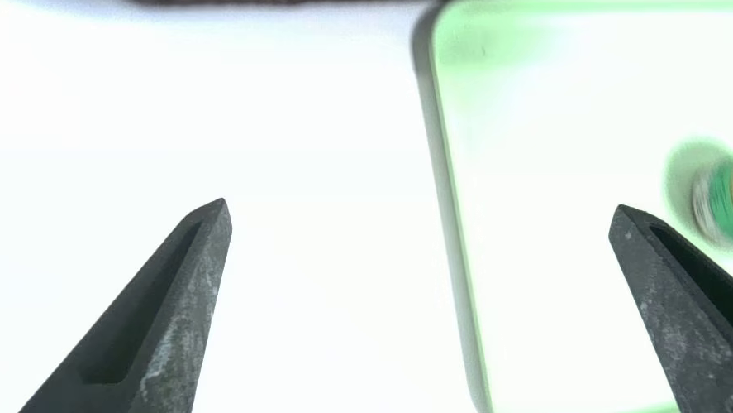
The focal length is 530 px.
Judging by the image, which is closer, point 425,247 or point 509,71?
point 425,247

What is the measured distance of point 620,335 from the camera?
0.308 m

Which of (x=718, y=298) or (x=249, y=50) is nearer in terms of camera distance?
(x=718, y=298)

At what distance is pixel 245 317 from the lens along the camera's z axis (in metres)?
0.272

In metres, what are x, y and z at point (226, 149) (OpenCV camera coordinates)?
(-0.075, -0.030, 0.291)

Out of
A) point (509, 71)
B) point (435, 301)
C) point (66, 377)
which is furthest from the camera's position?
point (509, 71)

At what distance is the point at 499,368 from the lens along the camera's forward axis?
289mm

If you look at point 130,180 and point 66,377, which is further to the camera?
point 130,180

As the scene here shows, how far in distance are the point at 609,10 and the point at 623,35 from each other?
1.9cm

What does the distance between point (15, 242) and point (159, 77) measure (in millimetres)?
110

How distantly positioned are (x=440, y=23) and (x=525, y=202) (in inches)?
4.72

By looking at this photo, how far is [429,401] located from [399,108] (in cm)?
16.6

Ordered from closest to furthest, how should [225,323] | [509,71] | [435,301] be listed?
[225,323], [435,301], [509,71]

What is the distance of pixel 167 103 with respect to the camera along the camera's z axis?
0.956 feet

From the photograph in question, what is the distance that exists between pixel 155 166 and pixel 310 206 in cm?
8.3

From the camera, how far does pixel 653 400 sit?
303 mm

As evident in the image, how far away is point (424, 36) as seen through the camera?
33.1cm

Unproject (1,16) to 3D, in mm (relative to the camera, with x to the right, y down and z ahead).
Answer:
(-190, -99, 286)

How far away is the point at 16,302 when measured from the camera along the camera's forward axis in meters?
0.254

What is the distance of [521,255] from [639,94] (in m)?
0.143

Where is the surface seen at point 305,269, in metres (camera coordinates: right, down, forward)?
(-0.032, 0.034, 0.284)

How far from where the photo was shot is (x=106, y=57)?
11.45 inches

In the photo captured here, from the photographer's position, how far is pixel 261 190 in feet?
0.951
